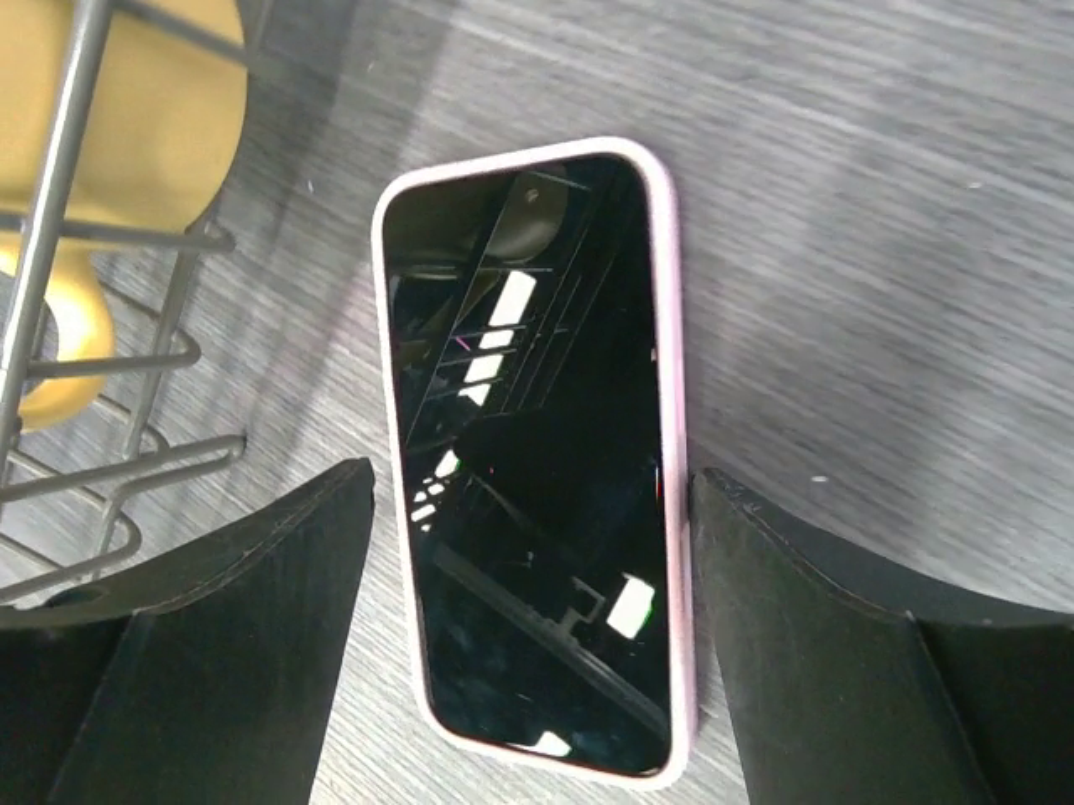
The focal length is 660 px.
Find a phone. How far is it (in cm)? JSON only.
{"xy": [527, 264], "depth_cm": 15.3}
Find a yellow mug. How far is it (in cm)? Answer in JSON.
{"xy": [170, 99], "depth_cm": 12.2}
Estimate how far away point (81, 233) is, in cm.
11.6
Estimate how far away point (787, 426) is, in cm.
14.2
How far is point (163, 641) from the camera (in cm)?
6.8
